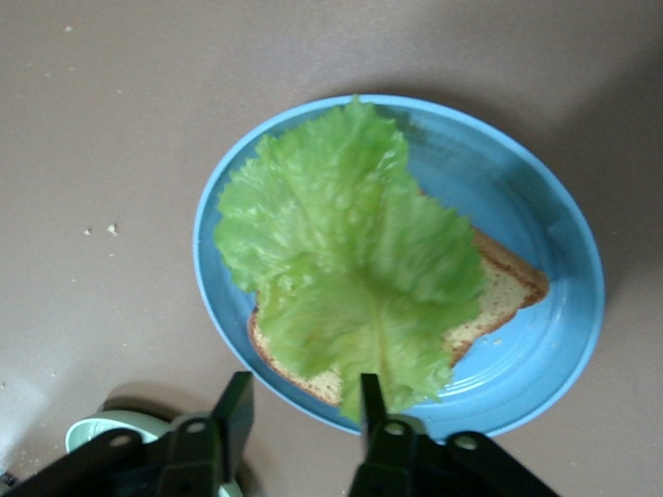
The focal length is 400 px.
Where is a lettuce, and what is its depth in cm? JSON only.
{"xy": [365, 269], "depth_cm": 17.0}
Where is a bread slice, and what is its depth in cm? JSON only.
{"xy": [516, 285], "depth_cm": 17.3}
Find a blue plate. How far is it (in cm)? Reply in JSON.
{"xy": [516, 372], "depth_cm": 20.1}
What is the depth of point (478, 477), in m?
0.10
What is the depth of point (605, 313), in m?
0.18
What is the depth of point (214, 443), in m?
0.12
